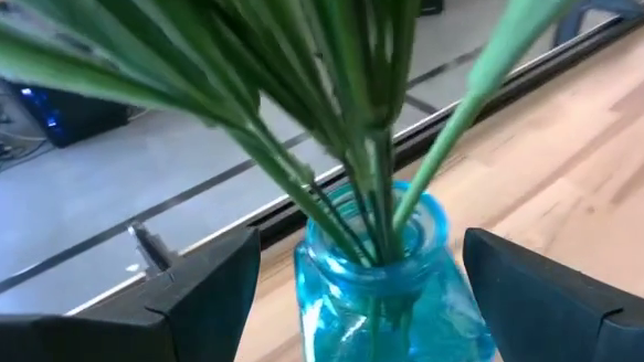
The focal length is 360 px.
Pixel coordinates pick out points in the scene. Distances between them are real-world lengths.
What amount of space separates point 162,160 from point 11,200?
34.68 inches

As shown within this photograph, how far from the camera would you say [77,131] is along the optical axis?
2.290 m

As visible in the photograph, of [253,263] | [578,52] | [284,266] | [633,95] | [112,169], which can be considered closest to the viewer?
[253,263]

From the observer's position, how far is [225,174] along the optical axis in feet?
6.198

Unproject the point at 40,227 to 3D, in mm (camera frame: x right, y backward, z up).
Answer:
(-1423, -1836, -238)

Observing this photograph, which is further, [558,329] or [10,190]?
[10,190]

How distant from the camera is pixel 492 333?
3.57 inches

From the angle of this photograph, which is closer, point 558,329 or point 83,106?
point 558,329

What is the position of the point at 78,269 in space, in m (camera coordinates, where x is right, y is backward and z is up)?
(-1.049, -1.563, -0.384)

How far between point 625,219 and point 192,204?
5.693 feet

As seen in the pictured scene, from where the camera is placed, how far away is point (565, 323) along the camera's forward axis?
0.066 metres

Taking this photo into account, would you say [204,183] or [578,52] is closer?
[578,52]

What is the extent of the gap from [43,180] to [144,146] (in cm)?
60.1

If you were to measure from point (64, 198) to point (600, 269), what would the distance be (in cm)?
238.9

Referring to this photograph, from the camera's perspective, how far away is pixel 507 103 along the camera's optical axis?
0.381m

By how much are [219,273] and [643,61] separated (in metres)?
0.523

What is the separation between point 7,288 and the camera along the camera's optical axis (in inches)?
61.37

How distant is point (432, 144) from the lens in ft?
1.141

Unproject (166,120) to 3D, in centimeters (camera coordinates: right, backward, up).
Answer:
(-106.5, -248.0, 41.2)

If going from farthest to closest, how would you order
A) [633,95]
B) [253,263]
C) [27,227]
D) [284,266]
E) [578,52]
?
[27,227] > [578,52] > [633,95] > [284,266] > [253,263]

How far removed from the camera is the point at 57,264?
161.3 cm

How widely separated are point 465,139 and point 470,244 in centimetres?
27.1

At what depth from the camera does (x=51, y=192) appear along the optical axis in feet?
6.771
